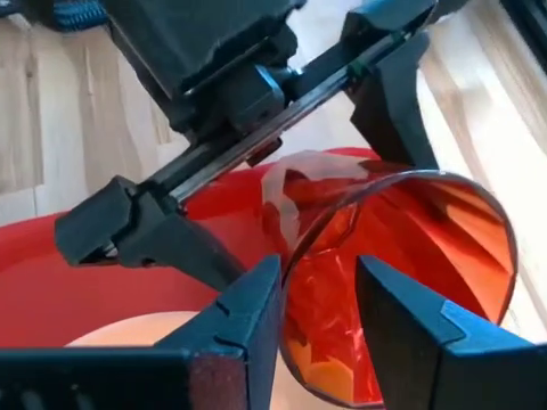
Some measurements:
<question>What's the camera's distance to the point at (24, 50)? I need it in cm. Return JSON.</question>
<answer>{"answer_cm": 33.1}</answer>
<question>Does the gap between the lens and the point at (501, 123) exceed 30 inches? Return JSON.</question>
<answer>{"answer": false}</answer>
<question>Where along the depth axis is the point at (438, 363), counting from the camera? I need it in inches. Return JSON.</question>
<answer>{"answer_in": 2.4}</answer>
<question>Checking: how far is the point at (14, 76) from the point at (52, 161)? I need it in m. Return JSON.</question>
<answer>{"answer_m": 0.096}</answer>
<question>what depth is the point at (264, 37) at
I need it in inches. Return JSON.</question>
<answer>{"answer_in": 5.4}</answer>
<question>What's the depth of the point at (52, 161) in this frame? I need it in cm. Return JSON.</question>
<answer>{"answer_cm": 29.3}</answer>
